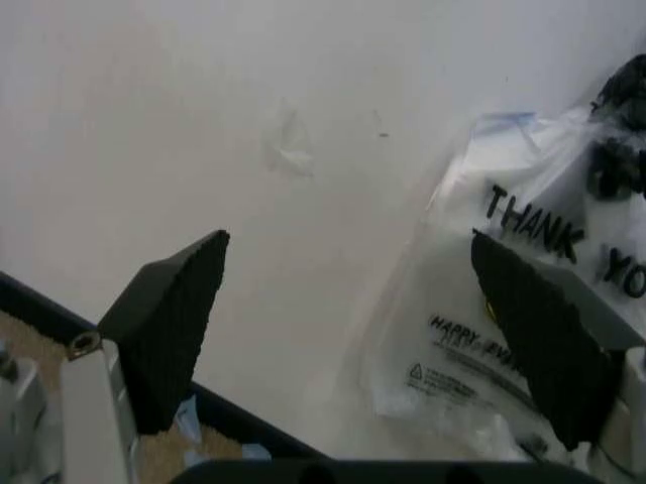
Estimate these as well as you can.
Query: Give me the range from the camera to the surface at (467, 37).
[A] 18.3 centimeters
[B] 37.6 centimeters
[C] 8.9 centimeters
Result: B
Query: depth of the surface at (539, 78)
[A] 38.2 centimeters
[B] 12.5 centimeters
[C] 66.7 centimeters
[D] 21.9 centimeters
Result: A
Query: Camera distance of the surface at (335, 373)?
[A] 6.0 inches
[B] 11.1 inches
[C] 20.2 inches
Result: C
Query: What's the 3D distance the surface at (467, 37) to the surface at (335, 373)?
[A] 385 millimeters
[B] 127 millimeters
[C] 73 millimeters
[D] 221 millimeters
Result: A
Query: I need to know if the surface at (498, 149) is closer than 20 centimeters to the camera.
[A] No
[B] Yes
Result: A
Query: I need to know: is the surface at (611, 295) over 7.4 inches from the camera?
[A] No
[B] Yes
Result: B
